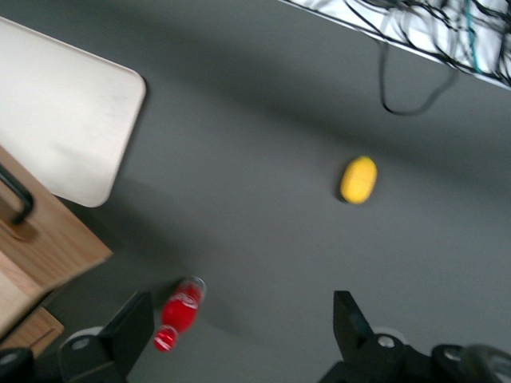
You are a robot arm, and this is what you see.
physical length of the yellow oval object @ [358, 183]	9 centimeters
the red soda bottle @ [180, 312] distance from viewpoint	48 centimeters
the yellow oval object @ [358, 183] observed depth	55 centimeters
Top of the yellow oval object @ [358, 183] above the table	5 centimeters
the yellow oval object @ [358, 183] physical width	6 centimeters
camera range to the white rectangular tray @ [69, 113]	57 centimeters
